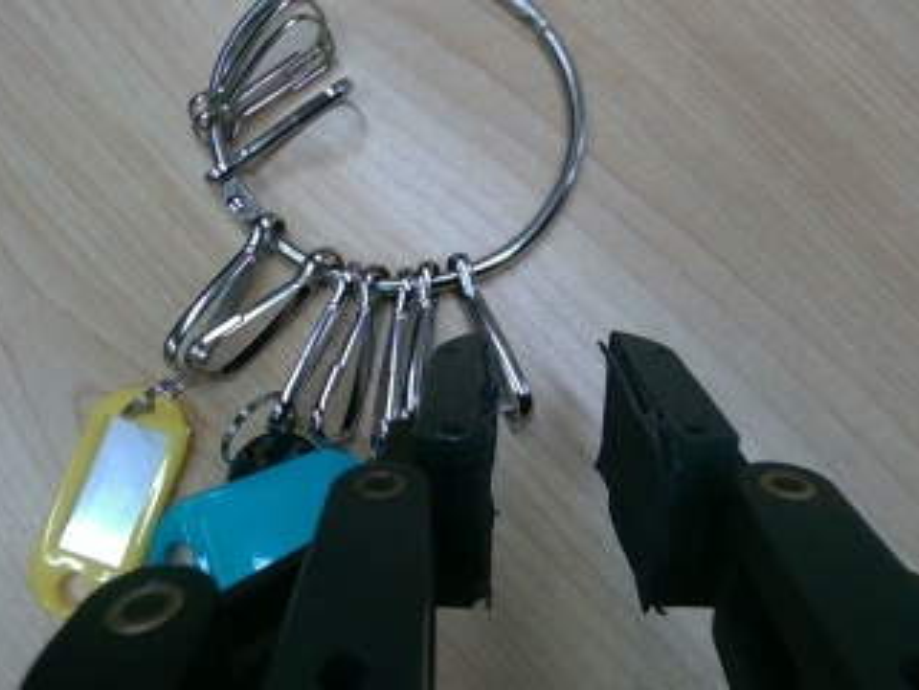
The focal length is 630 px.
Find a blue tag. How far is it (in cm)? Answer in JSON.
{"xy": [245, 524], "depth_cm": 12.0}
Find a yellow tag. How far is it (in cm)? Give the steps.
Pixel: (130, 452)
Edges: (63, 616), (146, 414)
Size in the image = √((146 - 63)² + (616 - 414)²) = 218 px
True size ≈ 4.1 cm
Depth = focal length × true size / size in the image = 630 × 4.1 / 218 = 11.8 cm
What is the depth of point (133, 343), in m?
0.134
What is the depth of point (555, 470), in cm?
13.1
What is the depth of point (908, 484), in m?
0.132
